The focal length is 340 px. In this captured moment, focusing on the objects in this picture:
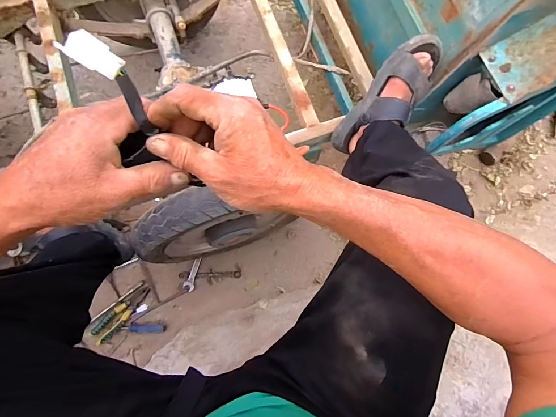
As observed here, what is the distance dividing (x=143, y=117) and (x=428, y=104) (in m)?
0.69

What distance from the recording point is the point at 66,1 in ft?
2.91

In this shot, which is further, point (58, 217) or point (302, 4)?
point (302, 4)

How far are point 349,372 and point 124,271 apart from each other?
0.84m

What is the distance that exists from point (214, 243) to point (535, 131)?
108.3 cm

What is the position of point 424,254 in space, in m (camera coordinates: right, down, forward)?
(0.113, 0.035, 0.259)

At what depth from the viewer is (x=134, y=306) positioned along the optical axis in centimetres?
100.4

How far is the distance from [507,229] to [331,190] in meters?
0.99

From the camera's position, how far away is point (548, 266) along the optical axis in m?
0.25

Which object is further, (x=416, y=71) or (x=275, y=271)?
(x=275, y=271)

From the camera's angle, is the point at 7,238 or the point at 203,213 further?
the point at 203,213

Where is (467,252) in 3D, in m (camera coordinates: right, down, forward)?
(0.143, 0.033, 0.251)

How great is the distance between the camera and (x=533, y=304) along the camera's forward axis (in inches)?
9.41

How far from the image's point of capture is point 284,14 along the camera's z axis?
1.26m

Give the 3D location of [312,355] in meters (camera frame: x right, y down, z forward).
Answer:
(0.045, 0.193, 0.448)

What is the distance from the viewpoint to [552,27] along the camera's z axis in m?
0.57

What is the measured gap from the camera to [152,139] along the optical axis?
265 mm

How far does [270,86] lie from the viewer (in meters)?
1.17

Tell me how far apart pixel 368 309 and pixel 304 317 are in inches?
5.47

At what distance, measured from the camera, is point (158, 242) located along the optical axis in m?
0.68

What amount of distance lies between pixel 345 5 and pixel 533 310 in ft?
3.04

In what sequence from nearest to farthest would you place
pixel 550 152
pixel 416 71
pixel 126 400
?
pixel 126 400
pixel 416 71
pixel 550 152

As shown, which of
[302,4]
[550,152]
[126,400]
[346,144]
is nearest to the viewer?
[126,400]
